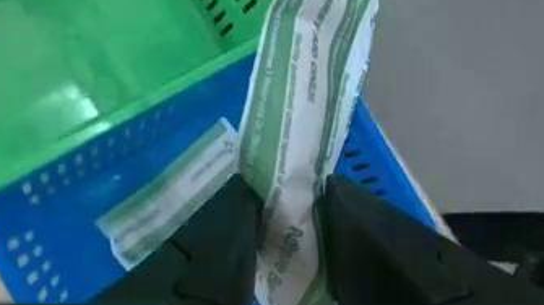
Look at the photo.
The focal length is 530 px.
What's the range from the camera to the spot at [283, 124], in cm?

11 cm.

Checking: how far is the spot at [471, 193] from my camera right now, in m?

1.35 m.

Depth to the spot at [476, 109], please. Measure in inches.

55 in.

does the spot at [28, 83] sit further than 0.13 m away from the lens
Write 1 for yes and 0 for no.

1

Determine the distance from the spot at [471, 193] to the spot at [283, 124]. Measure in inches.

53 in.

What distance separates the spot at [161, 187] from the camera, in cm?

25 cm.

